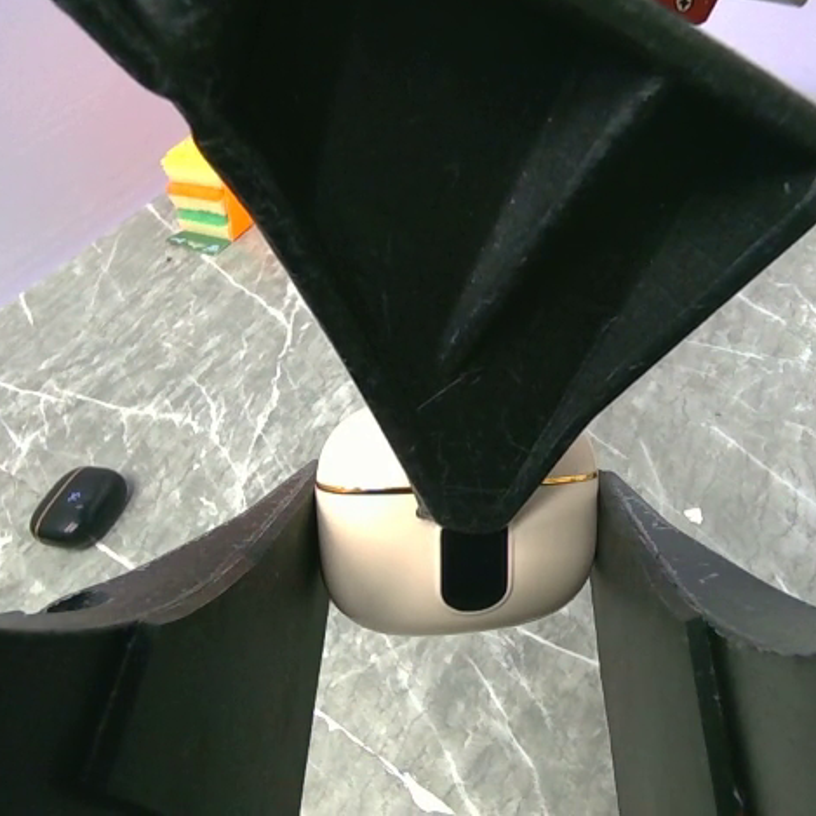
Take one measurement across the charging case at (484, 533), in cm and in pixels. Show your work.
Physical span ≈ 5.1 cm
Edges: (317, 514), (594, 547)
Apparent span = sqrt((594 - 317)^2 + (547 - 514)^2) = 279 px
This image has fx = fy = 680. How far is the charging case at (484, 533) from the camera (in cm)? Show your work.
Distance = focal length * physical span / apparent span = 680 * 5.1 / 279 = 12.4 cm
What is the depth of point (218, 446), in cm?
44.1
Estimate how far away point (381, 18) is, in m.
0.065
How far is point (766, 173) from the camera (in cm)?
7.4
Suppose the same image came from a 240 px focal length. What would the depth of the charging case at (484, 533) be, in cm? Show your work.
Distance = focal length * physical span / apparent span = 240 * 5.1 / 279 = 4.4 cm
